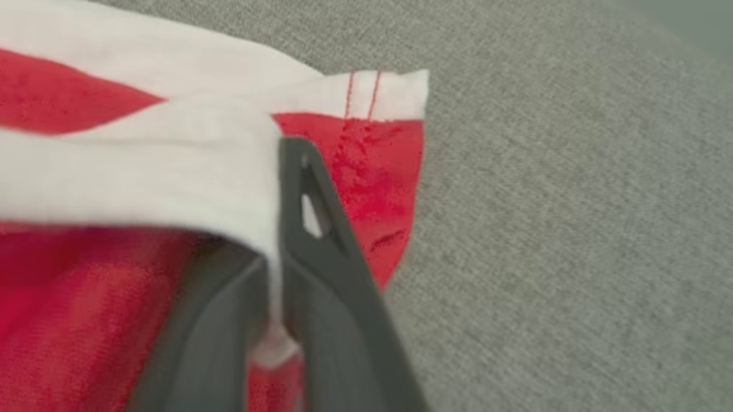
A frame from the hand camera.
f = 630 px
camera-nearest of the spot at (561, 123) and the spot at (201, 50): The spot at (201, 50).
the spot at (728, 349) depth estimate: 18 cm.
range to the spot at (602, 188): 19 cm.
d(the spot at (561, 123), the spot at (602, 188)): 2 cm.
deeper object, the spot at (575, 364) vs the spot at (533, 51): The spot at (533, 51).
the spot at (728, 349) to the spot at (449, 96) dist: 9 cm.
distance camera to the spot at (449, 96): 18 cm.
